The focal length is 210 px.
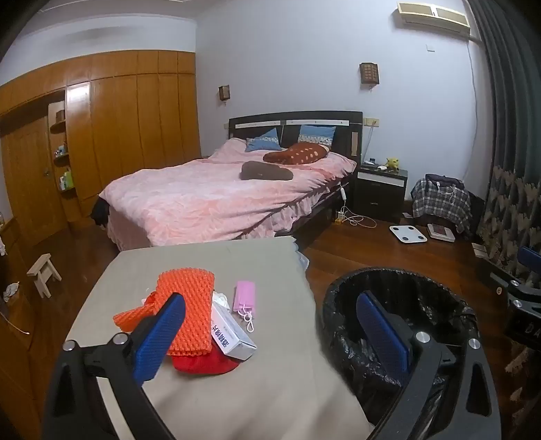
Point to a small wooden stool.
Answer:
[43, 273]

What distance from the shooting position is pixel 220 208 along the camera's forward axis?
35.38 inches

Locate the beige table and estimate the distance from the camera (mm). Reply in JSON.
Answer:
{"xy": [208, 259], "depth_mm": 548}

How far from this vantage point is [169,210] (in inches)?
31.68

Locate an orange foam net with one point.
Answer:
(197, 311)

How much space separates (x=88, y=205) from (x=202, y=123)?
7.606ft

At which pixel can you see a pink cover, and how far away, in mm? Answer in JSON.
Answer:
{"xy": [219, 193], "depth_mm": 1015}

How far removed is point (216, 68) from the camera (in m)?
2.73

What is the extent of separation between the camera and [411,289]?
0.42 metres

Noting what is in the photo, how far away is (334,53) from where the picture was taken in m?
1.76

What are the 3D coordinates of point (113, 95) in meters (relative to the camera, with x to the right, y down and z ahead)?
(-2.214, -1.812, 2.019)

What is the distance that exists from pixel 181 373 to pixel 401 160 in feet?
7.61

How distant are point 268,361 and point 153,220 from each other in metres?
0.69

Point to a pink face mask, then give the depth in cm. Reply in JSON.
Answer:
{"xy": [244, 299], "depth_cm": 38.4}

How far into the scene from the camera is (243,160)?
2.11 meters

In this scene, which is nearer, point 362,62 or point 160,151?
point 362,62

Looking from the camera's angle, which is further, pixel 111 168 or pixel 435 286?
pixel 111 168

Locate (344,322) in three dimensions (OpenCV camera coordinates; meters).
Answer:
(0.119, 0.163, 0.300)

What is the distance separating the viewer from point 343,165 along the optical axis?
1874 mm

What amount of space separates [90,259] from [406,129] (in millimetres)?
3342

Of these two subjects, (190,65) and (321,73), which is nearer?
(321,73)

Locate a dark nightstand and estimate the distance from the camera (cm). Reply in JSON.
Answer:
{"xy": [380, 189], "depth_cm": 173.7}

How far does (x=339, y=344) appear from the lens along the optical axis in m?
0.26
